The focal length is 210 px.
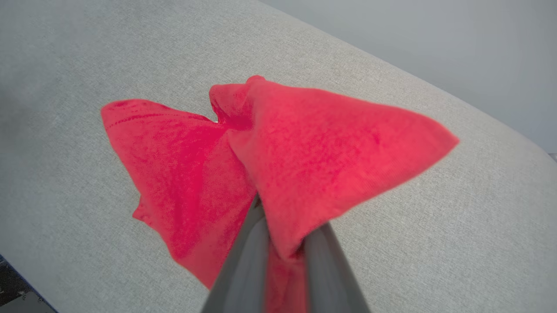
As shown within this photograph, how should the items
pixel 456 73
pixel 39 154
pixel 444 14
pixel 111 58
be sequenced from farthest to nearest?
pixel 456 73 > pixel 444 14 > pixel 111 58 > pixel 39 154

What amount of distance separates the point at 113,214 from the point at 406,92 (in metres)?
0.408

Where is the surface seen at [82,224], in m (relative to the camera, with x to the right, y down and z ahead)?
(-0.214, 0.076, 0.227)

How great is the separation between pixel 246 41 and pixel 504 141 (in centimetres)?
40.6

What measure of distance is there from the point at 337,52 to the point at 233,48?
160mm

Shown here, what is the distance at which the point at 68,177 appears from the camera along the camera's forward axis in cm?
24.0

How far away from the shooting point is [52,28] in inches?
12.20

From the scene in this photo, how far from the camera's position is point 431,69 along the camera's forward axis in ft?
1.505

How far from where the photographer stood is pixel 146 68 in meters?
0.286

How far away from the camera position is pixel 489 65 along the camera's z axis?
0.389 metres

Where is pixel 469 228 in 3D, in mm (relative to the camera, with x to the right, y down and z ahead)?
(224, 86, 241)

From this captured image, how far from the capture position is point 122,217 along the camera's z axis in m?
0.227

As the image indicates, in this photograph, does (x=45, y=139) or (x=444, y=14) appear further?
(x=444, y=14)

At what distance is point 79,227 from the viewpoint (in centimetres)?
22.6

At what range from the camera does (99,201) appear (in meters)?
0.232

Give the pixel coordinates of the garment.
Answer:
(304, 165)

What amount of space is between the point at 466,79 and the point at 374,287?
0.472 metres

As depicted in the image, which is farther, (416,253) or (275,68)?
(275,68)
